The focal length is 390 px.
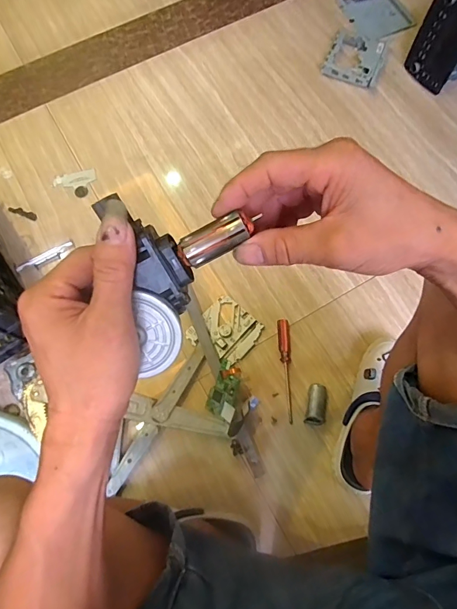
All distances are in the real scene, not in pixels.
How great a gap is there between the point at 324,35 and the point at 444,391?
3.169ft

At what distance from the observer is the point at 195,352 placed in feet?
2.421

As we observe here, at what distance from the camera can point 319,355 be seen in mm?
749

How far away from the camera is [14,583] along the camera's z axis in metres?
0.223

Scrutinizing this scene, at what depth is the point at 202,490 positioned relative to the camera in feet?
2.216

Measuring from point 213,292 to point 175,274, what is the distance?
55.2cm

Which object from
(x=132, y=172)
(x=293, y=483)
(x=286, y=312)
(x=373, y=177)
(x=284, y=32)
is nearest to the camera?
(x=373, y=177)

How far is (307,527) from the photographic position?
0.657m

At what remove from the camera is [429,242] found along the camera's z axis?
0.230 m

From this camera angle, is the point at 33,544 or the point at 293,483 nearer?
the point at 33,544

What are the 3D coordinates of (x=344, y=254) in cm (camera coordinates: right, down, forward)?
(6.8, -2.9, 22.6)

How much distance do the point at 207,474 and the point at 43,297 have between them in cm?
55.6

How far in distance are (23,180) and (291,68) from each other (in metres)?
0.683

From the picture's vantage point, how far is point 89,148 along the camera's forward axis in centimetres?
90.2

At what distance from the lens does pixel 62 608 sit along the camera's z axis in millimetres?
228

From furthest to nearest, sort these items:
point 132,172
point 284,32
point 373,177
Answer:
point 284,32 > point 132,172 > point 373,177

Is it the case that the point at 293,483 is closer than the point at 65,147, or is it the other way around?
the point at 293,483

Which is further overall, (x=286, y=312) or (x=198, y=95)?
(x=198, y=95)

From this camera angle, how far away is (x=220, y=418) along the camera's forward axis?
70.4 centimetres

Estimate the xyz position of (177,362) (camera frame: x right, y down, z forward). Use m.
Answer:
(-0.097, 0.112, 0.746)

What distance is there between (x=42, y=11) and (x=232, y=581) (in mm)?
1314

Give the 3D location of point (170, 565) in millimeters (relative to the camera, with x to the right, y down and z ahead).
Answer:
(-48, 217, 324)

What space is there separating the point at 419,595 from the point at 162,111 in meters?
0.973
